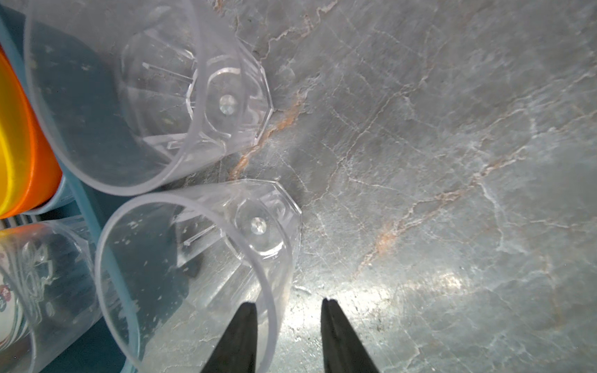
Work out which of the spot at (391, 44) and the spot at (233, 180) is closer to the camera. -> spot at (391, 44)
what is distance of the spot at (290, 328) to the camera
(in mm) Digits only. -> 188
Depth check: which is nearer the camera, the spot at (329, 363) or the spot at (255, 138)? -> spot at (329, 363)
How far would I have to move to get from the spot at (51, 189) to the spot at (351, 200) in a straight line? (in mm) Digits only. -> 205
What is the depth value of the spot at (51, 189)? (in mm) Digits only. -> 153
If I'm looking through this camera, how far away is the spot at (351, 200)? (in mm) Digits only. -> 158
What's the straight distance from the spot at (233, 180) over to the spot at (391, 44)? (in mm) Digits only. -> 132
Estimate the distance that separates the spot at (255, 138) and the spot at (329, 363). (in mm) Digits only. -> 128
